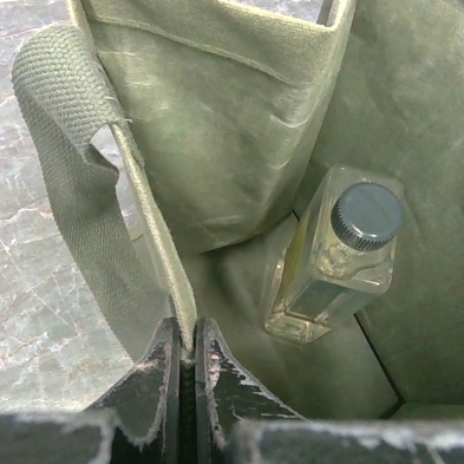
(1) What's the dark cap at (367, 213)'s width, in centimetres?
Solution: Something like 3.8 cm.
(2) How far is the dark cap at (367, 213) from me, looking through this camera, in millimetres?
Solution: It's 239 mm away.
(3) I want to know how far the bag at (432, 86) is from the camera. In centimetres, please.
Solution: It's about 22.5 cm away.
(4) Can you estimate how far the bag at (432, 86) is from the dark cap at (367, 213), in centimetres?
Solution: Approximately 6.8 cm.
